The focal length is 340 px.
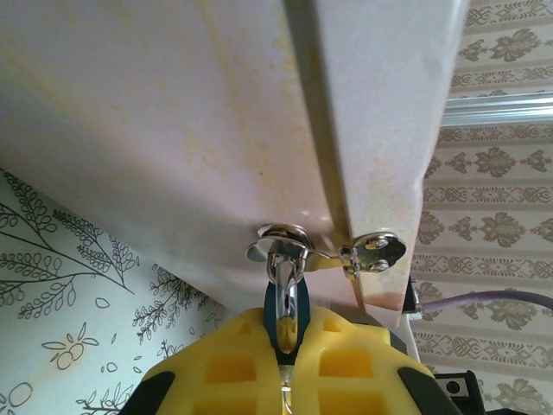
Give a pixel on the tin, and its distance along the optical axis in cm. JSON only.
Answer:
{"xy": [173, 130], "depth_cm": 5.9}

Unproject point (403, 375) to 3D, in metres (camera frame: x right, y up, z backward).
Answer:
(0.023, -0.031, -0.061)

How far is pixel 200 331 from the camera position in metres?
0.169

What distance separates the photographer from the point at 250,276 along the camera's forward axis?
0.411ft

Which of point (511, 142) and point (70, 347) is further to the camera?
point (511, 142)

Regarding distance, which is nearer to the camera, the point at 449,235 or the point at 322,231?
the point at 322,231

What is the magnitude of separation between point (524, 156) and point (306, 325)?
29.61 inches

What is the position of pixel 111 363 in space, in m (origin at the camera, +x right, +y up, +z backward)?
(-0.058, -0.053, -0.115)

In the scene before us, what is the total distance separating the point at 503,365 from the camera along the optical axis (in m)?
0.537

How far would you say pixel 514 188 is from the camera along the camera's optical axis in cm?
63.6

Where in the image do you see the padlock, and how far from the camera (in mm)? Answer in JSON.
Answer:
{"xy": [285, 316], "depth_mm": 78}

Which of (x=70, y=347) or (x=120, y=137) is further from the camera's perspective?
(x=70, y=347)

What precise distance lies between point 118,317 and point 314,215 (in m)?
0.085

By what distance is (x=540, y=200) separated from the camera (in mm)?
615

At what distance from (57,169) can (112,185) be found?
0.041 ft

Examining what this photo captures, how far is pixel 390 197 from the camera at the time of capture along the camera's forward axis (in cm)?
6.5

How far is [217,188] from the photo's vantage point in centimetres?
7.4

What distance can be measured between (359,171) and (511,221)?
2.274ft

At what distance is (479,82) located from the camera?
65.2cm
